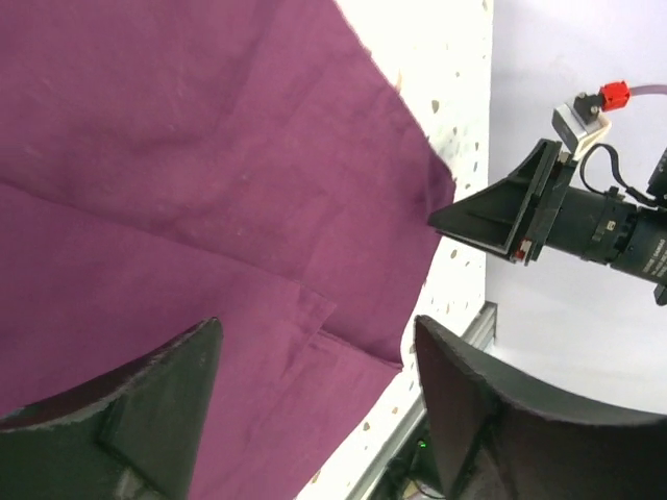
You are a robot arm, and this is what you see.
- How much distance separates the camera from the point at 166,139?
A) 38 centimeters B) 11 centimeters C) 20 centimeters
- C) 20 centimeters
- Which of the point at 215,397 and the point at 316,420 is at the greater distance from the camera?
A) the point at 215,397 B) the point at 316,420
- B) the point at 316,420
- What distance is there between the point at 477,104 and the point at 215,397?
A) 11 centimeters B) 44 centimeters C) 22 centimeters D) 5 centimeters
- B) 44 centimeters
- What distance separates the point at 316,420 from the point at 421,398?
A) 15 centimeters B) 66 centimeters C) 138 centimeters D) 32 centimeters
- D) 32 centimeters
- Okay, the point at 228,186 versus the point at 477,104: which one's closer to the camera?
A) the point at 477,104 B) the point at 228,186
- B) the point at 228,186
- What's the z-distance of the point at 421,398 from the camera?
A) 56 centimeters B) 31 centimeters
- A) 56 centimeters
